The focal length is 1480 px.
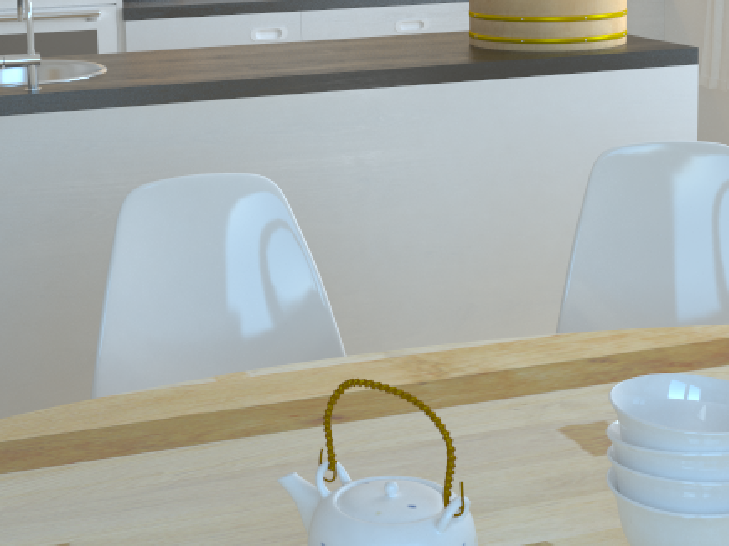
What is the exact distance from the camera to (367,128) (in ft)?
10.4

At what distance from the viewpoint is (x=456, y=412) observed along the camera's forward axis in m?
1.81

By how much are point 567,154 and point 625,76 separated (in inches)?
8.9

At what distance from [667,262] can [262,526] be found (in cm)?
124

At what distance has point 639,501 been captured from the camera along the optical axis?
1365mm

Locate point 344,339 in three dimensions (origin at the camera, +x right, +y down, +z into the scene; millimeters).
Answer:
(-44, 141, 3263)

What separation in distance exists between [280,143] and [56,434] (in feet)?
4.70

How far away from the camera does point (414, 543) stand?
1.25 m

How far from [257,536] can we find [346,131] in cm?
175

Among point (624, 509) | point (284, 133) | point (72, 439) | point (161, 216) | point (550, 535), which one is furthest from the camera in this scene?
point (284, 133)

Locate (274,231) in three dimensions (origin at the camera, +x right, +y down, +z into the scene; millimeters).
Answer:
(-145, -66, 2376)

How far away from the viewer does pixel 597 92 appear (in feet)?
10.9

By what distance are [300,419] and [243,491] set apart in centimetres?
21

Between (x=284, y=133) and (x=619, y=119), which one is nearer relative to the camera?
(x=284, y=133)

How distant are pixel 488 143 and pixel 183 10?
71.7 inches

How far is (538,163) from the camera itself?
3.33 meters

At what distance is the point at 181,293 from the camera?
2.34 m

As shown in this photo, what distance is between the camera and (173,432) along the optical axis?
1.76 meters

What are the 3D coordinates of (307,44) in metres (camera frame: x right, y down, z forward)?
(-0.14, -0.56, 3.62)

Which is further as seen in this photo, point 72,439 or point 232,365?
point 232,365

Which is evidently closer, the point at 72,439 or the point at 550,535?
the point at 550,535

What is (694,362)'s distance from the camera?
197 cm

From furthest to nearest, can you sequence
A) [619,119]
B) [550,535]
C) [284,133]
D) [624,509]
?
[619,119] → [284,133] → [550,535] → [624,509]
